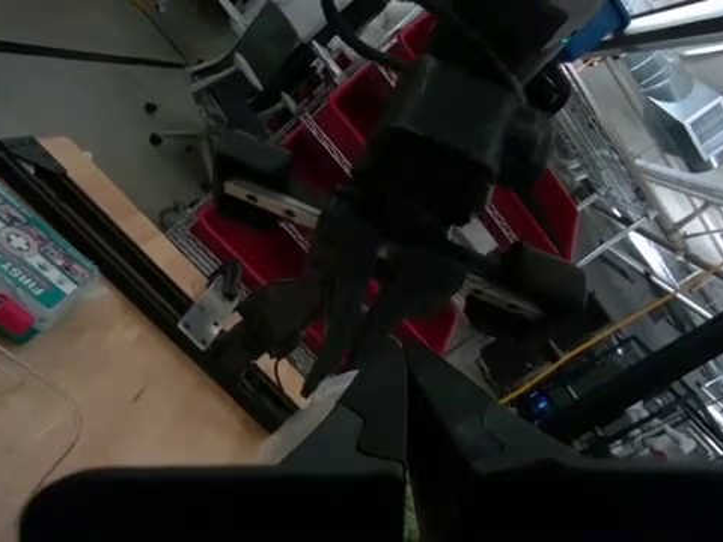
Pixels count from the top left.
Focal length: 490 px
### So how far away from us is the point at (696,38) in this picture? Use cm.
207.1 centimetres

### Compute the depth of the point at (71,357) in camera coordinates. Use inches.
19.0 inches

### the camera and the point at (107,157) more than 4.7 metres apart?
no

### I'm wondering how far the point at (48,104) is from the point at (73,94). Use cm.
26.5 centimetres

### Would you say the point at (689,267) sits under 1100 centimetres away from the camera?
yes

